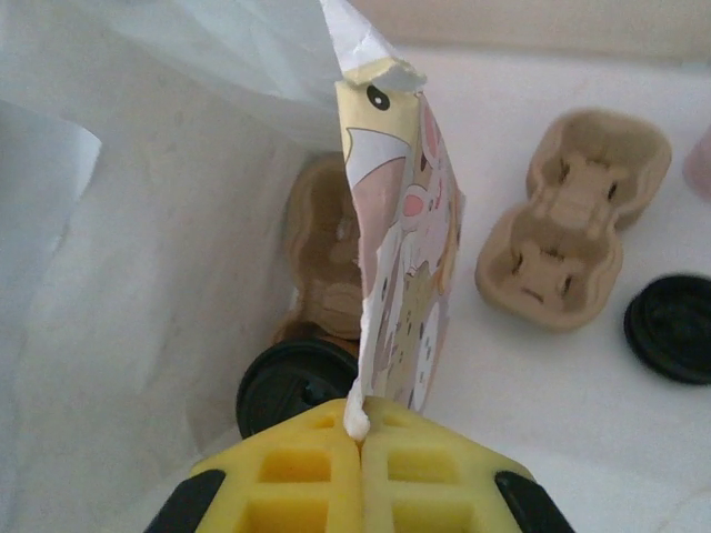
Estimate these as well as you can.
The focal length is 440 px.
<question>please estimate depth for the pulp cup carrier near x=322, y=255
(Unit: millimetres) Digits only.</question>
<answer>285</answer>
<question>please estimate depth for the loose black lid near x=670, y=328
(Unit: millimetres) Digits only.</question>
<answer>360</answer>
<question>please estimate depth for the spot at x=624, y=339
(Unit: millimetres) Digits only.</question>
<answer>394</answer>
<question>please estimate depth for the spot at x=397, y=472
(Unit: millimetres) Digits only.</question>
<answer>72</answer>
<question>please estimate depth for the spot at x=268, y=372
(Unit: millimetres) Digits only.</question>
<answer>236</answer>
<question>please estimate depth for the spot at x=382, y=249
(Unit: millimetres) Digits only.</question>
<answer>77</answer>
